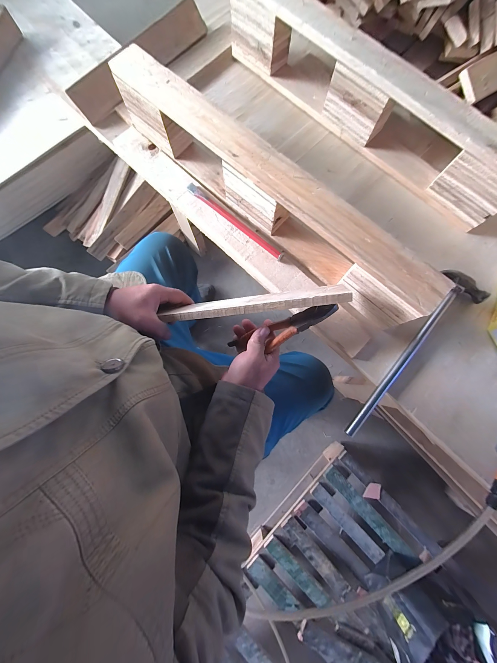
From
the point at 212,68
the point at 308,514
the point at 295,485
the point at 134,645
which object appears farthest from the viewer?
the point at 295,485

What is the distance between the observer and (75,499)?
0.159 metres

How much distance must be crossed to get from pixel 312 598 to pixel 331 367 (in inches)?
30.15

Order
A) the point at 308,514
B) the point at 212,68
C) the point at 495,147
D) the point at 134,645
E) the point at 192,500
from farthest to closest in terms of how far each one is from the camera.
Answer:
1. the point at 308,514
2. the point at 212,68
3. the point at 495,147
4. the point at 192,500
5. the point at 134,645

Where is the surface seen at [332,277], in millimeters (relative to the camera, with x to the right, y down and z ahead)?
(157, -102, 436)

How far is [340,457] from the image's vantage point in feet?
2.798

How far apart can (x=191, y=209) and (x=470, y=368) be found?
600mm

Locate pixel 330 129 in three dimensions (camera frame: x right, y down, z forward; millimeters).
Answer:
(183, -448, 517)

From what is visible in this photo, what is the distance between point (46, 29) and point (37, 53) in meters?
0.168

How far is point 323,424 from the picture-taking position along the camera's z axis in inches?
39.51

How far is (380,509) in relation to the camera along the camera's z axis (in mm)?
823

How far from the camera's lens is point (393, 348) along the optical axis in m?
0.428

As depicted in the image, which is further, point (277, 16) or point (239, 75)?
point (239, 75)

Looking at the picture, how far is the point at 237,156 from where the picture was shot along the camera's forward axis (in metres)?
0.363

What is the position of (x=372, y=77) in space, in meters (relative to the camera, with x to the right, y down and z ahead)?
(0.217, -0.445, 0.408)

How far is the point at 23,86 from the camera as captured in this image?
3.191 feet

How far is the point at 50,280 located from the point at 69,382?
0.202 metres

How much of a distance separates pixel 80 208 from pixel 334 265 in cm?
121.6

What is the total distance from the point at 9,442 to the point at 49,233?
52.14 inches

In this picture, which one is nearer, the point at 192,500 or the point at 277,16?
the point at 192,500

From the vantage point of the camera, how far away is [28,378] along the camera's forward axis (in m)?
0.176

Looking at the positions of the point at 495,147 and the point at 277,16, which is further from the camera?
the point at 277,16

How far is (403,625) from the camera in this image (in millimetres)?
622
